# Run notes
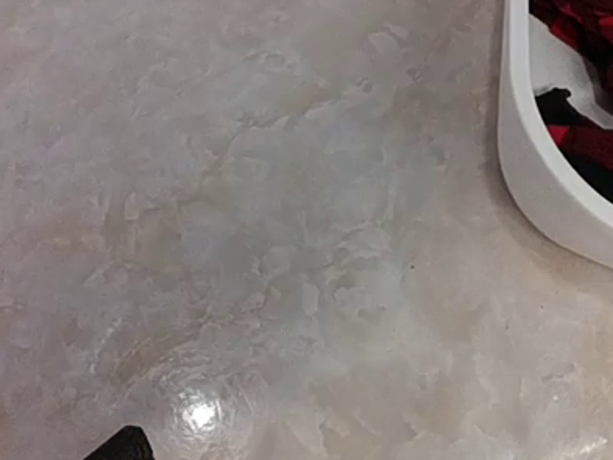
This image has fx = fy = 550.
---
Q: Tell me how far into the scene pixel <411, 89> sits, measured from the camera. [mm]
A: 273
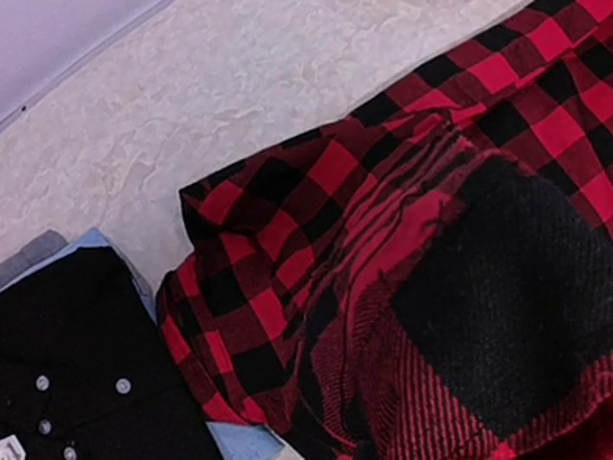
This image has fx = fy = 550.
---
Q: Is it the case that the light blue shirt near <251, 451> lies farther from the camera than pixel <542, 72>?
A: no
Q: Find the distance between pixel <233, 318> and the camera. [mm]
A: 470
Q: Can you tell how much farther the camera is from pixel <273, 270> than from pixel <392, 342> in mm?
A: 396
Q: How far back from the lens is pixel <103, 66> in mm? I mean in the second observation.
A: 628
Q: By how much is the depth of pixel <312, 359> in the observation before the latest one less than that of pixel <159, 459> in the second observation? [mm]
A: 163
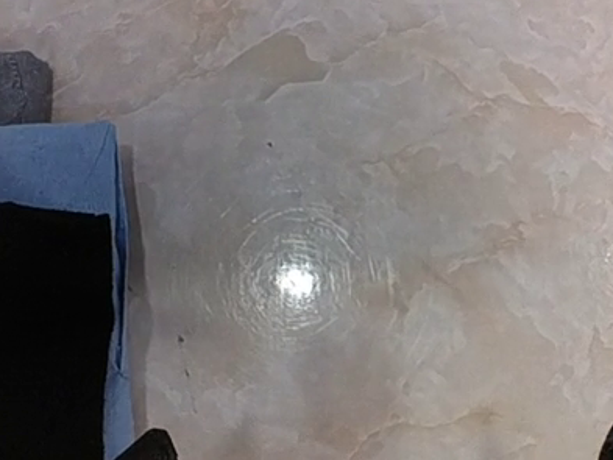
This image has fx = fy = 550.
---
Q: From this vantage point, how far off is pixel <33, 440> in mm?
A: 147
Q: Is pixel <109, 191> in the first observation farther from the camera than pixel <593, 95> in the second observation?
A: no
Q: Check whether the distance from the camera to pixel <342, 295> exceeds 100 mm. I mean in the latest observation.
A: yes
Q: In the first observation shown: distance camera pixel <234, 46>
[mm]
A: 278
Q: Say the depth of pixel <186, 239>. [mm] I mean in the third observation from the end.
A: 243
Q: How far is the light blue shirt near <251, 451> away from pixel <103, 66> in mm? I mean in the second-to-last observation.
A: 473
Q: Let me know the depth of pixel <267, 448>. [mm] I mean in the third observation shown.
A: 200
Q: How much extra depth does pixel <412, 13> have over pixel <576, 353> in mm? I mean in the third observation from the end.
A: 61
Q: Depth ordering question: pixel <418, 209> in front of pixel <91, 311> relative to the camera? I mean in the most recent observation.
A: no
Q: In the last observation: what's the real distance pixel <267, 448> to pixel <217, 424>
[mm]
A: 21
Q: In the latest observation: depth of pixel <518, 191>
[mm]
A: 217
